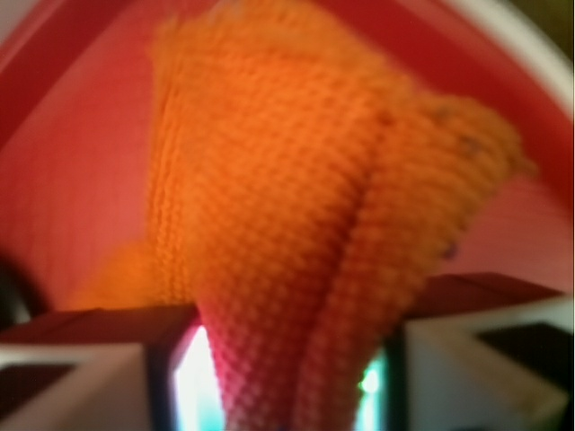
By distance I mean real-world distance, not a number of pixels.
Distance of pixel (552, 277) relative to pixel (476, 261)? 3.2 cm
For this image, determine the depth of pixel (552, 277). 9.8 cm
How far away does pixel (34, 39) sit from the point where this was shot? 9.5 cm
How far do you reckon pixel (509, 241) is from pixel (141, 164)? 13.3 cm
